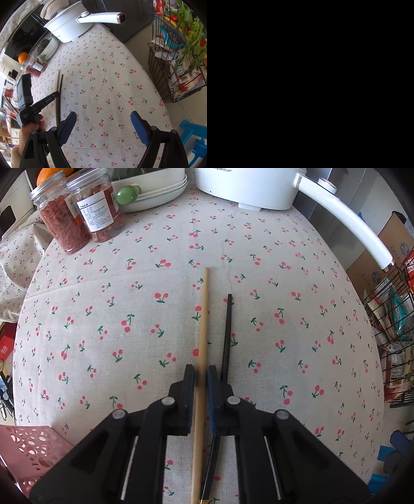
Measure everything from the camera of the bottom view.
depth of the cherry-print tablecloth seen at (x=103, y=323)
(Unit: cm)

about 13.9cm

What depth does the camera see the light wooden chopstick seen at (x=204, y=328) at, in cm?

about 13.9cm

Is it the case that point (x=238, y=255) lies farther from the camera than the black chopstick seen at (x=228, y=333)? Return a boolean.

true

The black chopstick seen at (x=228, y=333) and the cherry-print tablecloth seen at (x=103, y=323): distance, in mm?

about 122mm

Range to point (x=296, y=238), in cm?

about 19.7cm

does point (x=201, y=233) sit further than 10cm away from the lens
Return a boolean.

true

